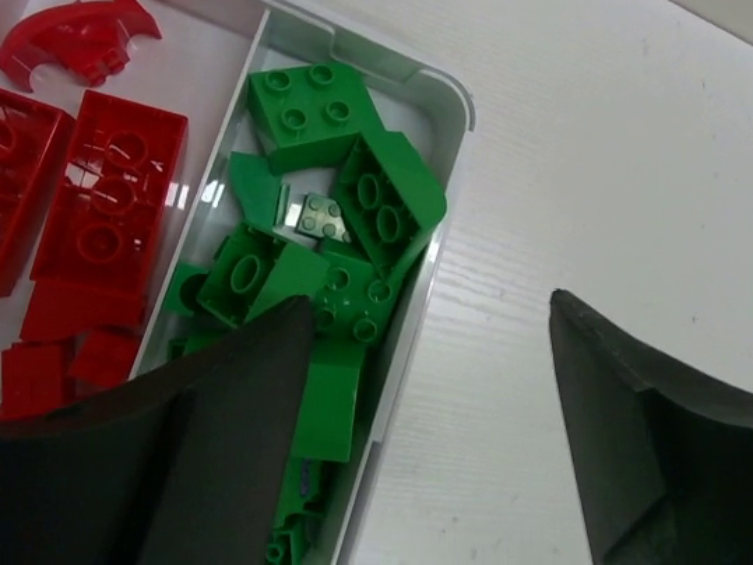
Would the green brick at (x=309, y=111) be too wide to fit between fingers spread 28 millimeters apart? (Y/N) -> Y
As the camera sees it, how much left or right, up or down, and forward or back does the white tray at (x=228, y=30) need to travel to get to the green brick at (x=309, y=111)? Report lengths in millimeters. No need to be exact. -> 36 millimeters to the right, then 36 millimeters down, then 18 millimeters back
